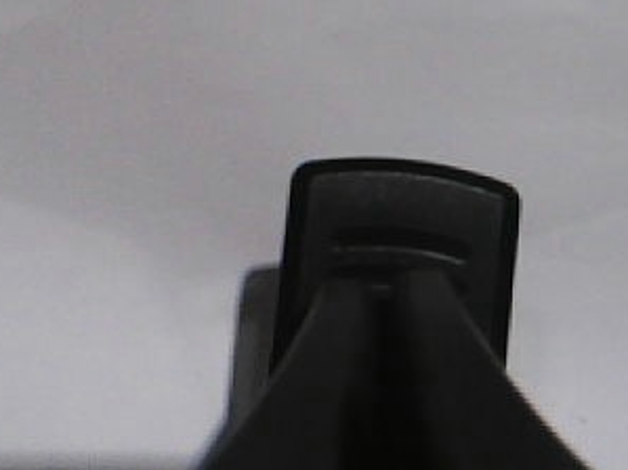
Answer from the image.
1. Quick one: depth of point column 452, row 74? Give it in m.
0.238
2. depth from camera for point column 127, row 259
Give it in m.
0.225
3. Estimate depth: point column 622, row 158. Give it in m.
0.233
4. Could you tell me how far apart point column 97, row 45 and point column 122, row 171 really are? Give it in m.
0.032
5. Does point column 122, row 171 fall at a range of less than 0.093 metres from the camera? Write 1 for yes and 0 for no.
0
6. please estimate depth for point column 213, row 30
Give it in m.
0.240
